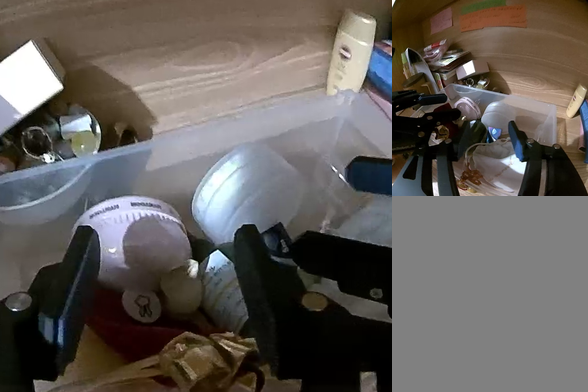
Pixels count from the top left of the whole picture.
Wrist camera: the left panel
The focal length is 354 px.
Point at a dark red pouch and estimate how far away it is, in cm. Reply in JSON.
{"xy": [129, 326], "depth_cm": 11.3}
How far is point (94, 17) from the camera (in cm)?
24.6
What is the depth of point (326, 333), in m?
0.066
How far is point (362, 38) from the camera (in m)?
0.295
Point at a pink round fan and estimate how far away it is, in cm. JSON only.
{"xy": [134, 239], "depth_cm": 15.6}
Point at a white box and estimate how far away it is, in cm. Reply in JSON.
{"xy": [8, 96], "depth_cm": 18.3}
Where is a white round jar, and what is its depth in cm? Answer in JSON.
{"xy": [249, 188], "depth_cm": 18.3}
